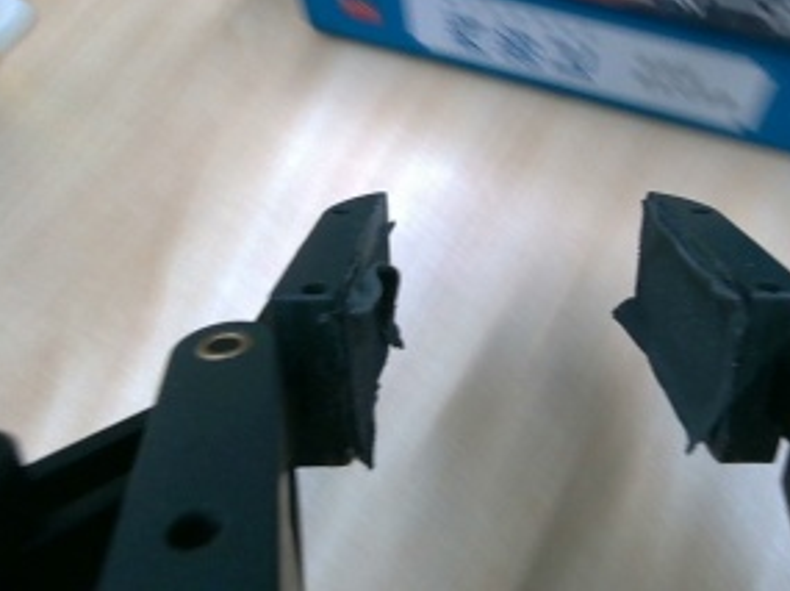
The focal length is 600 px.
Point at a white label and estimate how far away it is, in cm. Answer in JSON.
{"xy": [677, 79], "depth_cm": 13.1}
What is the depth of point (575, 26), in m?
0.131
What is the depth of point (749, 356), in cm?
7.6
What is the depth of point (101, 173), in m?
0.162
